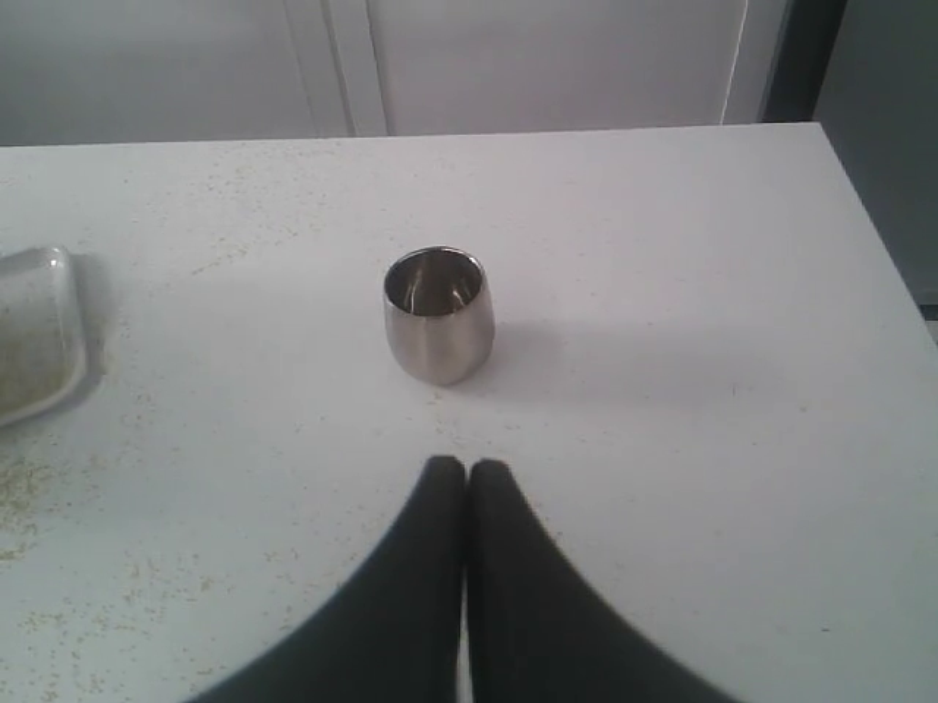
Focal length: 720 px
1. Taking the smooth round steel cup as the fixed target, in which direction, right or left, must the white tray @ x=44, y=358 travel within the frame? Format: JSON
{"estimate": "right"}
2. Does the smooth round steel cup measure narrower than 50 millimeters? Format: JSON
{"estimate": false}
